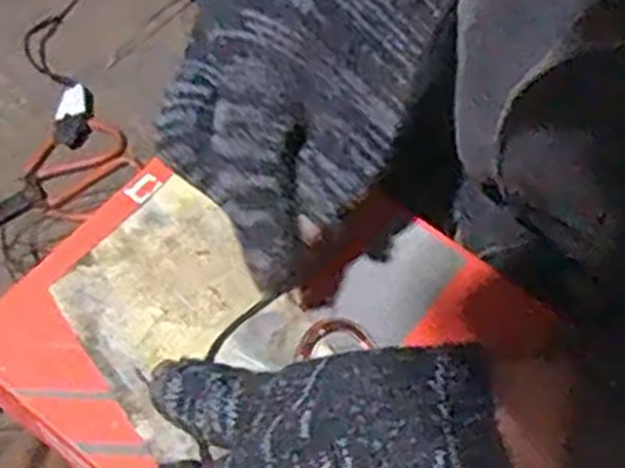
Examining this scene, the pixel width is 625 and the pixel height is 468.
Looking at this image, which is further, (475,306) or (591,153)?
(475,306)

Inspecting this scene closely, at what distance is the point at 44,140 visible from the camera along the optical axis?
0.839 metres

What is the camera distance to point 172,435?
0.300 m

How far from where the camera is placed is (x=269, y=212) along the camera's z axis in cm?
27.3

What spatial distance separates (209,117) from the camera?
28.0cm

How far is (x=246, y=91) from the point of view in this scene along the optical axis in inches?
10.61

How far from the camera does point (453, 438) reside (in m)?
0.233

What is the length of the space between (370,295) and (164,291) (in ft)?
0.253

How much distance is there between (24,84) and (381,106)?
25.77 inches

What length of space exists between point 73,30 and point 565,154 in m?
0.729

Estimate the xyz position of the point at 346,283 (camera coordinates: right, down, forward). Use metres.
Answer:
(0.013, 0.019, 0.330)

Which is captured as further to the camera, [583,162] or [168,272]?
[168,272]

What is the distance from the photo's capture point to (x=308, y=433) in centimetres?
24.2

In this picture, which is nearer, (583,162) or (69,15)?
(583,162)

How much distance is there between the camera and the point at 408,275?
33.5cm

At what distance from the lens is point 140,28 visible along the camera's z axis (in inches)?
35.06

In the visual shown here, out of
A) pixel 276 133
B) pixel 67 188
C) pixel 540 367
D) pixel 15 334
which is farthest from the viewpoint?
pixel 67 188

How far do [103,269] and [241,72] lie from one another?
4.04 inches

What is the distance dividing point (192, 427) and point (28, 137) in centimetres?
62.2

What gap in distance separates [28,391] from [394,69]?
0.168 m

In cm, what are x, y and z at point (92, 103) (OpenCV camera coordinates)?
(-21.5, -12.8, 85.7)

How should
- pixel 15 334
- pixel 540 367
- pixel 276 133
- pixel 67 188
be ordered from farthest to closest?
pixel 67 188 → pixel 15 334 → pixel 276 133 → pixel 540 367

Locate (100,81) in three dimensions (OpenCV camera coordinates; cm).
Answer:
(-20.9, -15.1, 86.7)
